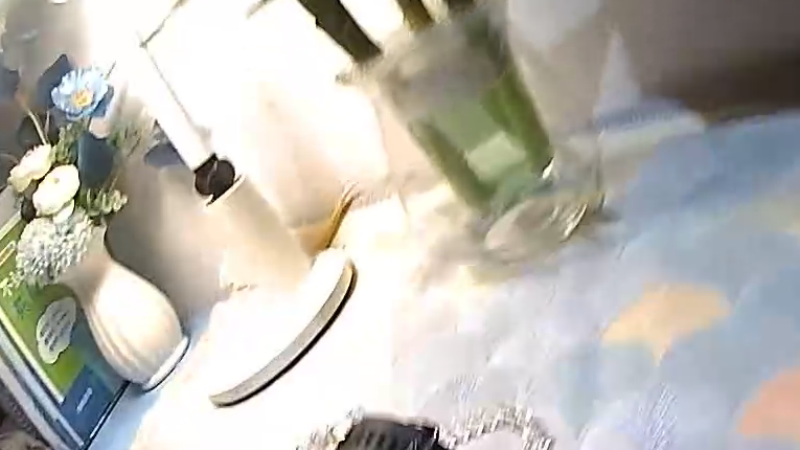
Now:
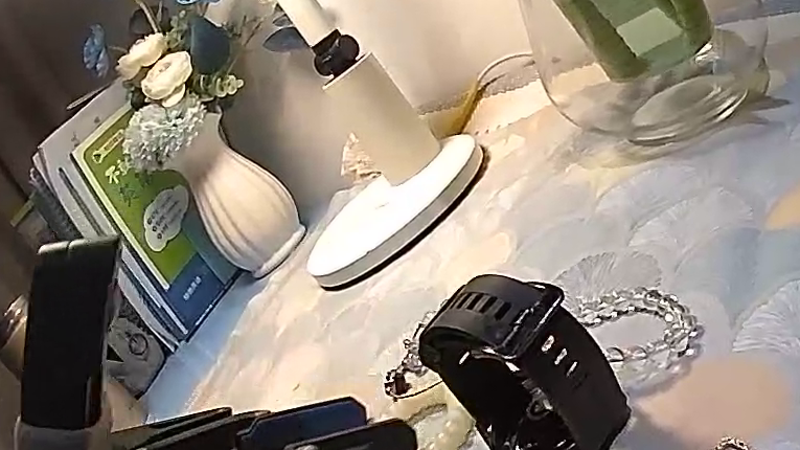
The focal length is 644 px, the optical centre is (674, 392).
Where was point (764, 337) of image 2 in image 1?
[604, 444]
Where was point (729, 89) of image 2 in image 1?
[569, 208]
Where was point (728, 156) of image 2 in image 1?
[569, 276]
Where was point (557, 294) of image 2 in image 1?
[434, 430]
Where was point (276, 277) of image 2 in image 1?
[166, 390]
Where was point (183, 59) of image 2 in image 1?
[71, 173]
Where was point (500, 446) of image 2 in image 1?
out of view
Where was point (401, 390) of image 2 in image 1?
out of view
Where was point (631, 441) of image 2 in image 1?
out of view
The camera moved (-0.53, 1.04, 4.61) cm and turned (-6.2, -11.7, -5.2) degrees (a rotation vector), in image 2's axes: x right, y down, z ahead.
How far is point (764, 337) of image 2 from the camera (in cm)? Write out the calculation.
Match in image 1: (604, 444)
Lens distortion: small
Corrected for the turn = (604, 444) rotated by (6.2, 11.7, 5.2) degrees = (735, 373)
Parallax in y = 373 - 337 = 36 px
Pixels from centre = 373 - 392 = -19 px
Depth = (focal length × move down - pixels from centre × move ahead) / parallax = (644 × 1.04 - (-19) × 4.61) / 36 = (669.76 - (-87.59)) / 36 = 757.35 / 36 = 21.0 cm
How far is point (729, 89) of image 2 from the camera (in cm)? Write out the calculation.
Match in image 1: (569, 208)
Lens distortion: too large to triangulate
Depth by eye ≈ 33.0 cm
